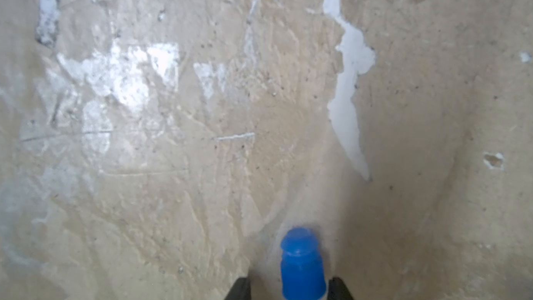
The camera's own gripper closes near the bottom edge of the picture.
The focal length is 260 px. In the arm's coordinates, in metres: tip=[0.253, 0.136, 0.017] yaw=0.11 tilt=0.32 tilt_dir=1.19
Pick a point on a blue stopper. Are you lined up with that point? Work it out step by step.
Blue stopper: at (303, 276)
Where the gripper would land: (289, 294)
Offset right in the picture ~ 0.004 m
Offset up in the picture ~ 0.010 m
Picture right, in the arm's axes = (cos(yaw), sin(yaw)) = (cos(0.11), sin(0.11)) = (0.994, 0.110)
Picture up, in the arm's axes = (-sin(yaw), cos(yaw)) = (-0.110, 0.994)
Move = offset right * picture right + offset up * picture up = 0.004 * (0.994, 0.110) + 0.010 * (-0.110, 0.994) = (0.003, 0.010) m
Goal = tip + move = (0.253, 0.136) + (0.003, 0.010) = (0.256, 0.146) m
Distance to move = sqrt(0.003**2 + 0.010**2) = 0.010 m
Lined up (within 0.02 m)? 0.010 < 0.02, so yes
